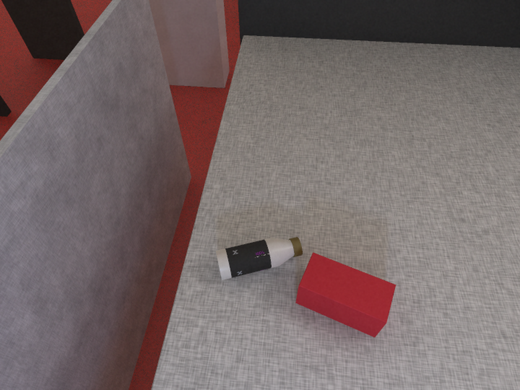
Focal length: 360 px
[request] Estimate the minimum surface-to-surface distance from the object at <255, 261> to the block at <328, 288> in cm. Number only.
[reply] 2.1
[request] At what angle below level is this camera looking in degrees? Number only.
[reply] 52
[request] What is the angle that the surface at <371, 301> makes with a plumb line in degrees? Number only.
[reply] 90
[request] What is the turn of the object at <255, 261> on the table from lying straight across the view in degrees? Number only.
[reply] 15
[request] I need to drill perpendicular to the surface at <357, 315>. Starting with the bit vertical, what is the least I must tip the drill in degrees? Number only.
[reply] 90
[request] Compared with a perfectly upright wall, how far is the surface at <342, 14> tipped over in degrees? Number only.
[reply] 0
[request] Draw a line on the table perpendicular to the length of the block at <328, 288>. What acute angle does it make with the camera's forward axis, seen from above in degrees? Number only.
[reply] 25
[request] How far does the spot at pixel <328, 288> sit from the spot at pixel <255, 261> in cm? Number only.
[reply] 11.5
